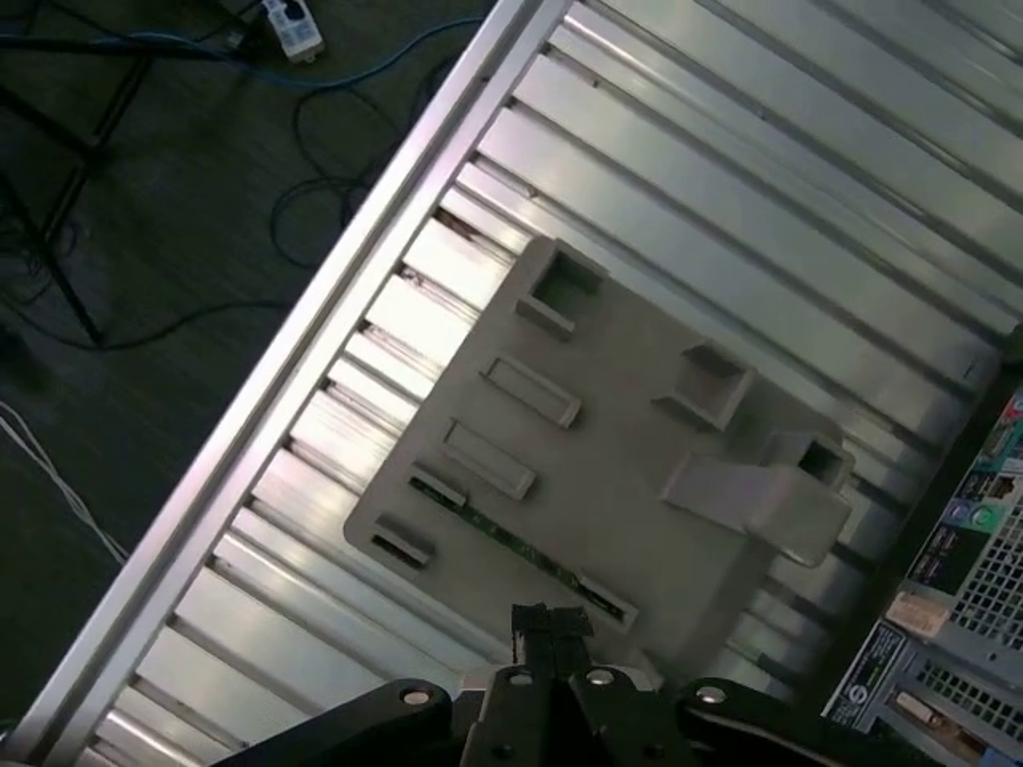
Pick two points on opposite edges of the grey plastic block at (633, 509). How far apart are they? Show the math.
Real span ≈ 21.8 cm
Edge pixels: (439, 381), (756, 590)
Span in the image = √((756 - 439)² + (590 - 381)²) = 380 px
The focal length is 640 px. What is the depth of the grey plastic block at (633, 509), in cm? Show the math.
Depth = focal length × real span / span in the image = 640 × 21.8 / 380 = 36.7 cm
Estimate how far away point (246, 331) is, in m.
1.185
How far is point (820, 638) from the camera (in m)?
0.368
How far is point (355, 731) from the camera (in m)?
0.096
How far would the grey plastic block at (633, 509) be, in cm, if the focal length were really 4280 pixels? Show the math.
Depth = focal length × real span / span in the image = 4280 × 21.8 / 380 = 245.5 cm
